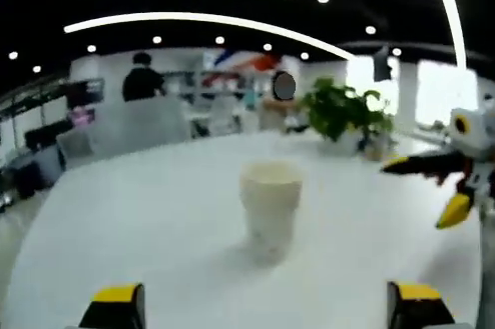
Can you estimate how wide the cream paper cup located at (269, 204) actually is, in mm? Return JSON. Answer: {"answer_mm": 56}
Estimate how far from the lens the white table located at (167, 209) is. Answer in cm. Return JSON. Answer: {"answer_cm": 39.3}
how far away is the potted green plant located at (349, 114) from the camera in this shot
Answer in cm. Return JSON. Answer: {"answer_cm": 68.9}
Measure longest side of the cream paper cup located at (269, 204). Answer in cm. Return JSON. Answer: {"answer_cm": 12.6}
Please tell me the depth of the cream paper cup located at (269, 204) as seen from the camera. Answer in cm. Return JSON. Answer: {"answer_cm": 22.4}
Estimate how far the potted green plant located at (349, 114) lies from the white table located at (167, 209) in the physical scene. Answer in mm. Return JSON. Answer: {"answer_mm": 666}
